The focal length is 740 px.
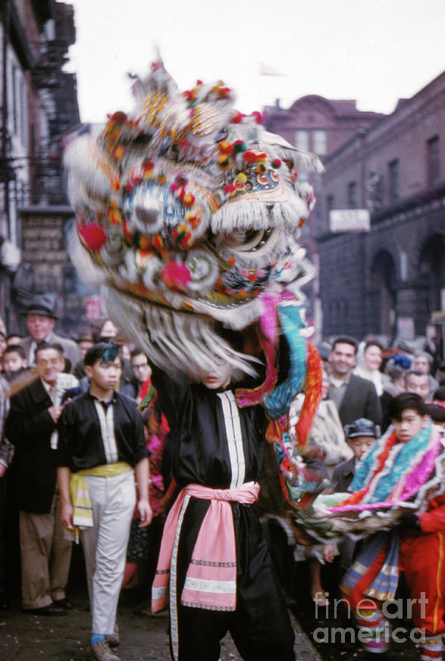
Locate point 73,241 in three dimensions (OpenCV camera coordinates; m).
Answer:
(-0.58, -0.35, 2.85)

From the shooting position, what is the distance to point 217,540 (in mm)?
2760

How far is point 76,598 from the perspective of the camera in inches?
215

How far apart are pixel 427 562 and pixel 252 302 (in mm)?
1932

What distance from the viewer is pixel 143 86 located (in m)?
2.74

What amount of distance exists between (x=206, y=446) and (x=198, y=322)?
0.48 m

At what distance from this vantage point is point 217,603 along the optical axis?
2696 millimetres

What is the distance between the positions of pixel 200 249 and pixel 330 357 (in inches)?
162

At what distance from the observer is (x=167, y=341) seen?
2742 mm

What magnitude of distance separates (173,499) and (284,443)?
0.52 m

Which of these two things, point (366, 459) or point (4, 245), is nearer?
point (366, 459)

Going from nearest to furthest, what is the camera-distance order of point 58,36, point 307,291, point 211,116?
point 211,116
point 58,36
point 307,291

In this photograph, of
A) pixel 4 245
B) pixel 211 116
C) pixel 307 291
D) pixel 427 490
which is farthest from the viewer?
pixel 307 291

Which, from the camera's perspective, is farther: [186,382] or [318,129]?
[318,129]

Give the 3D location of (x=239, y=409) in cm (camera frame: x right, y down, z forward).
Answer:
(7, 32, 294)

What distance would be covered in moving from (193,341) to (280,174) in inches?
28.1

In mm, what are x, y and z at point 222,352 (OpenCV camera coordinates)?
(0, 85, 2803)

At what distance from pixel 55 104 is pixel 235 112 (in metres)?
24.2

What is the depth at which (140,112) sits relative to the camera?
267 cm

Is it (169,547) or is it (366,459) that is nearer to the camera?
(169,547)

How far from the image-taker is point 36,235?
14.8m

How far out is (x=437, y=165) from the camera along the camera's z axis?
24.3 meters

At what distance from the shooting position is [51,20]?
23160 mm
